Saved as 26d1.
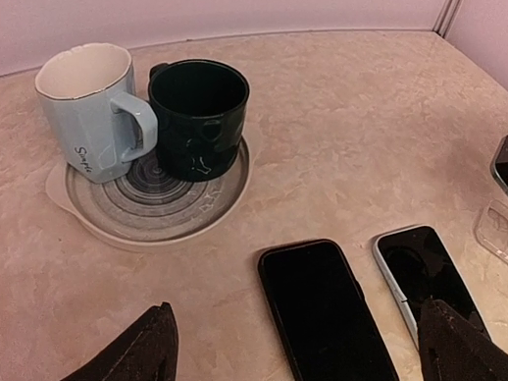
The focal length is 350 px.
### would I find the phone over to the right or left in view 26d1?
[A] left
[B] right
B

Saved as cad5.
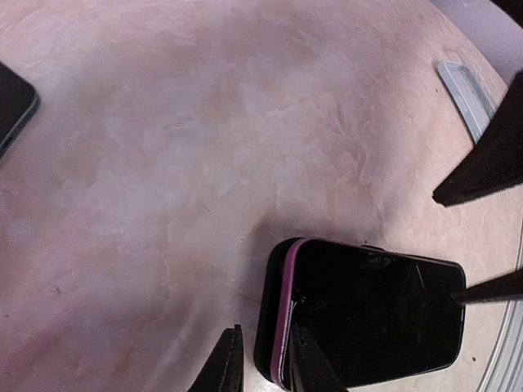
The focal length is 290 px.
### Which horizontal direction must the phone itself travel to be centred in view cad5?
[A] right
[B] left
B

